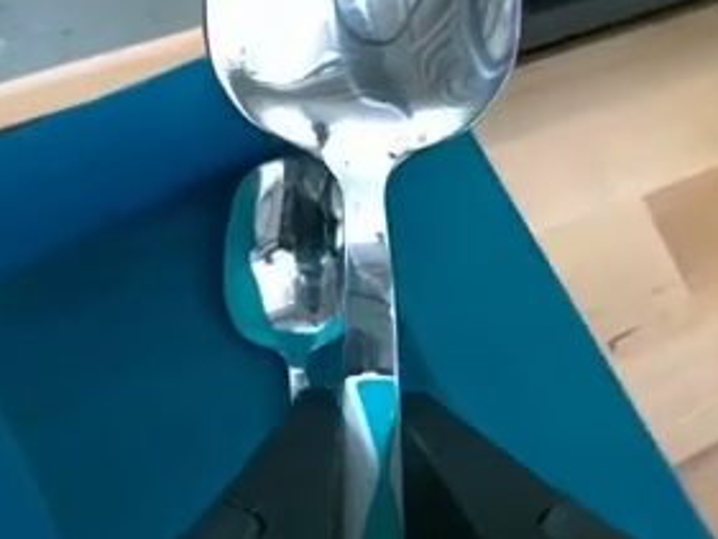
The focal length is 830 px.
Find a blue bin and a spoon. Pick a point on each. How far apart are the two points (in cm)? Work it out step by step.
Blue bin: pixel (88, 399), depth ≈ 20.8 cm
Spoon: pixel (279, 269), depth ≈ 20.6 cm
Gap in the image plane ≈ 5.8 cm
Depth gap = 20.8 - 20.6 = 0.2 cm
Straight-line distance = sqrt(gap in the image plane^2 + depth gap^2) = sqrt(5.8^2 + 0.2^2) = 5.8 cm
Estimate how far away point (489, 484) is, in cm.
7.7
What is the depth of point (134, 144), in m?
0.187
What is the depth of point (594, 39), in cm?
26.6
